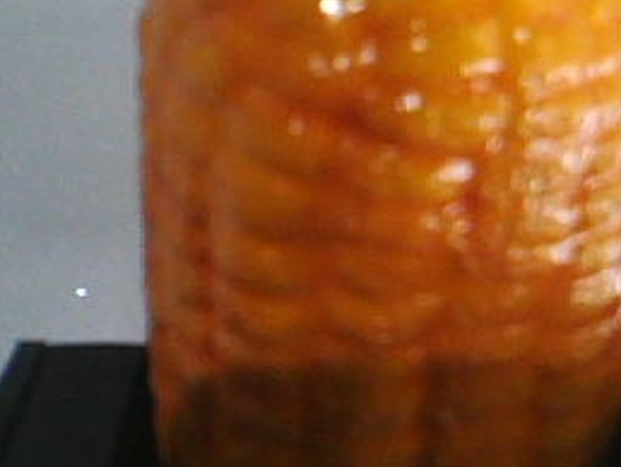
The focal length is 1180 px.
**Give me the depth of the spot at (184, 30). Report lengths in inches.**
Maybe 3.4 in.

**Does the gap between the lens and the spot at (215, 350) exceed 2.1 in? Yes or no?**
yes

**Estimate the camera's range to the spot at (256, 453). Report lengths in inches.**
Somewhere near 3.8 in.

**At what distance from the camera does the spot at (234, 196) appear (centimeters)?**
Looks like 8.7 cm.

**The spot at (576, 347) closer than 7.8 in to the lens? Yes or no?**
yes

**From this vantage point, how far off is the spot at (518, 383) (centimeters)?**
Around 9.3 cm.

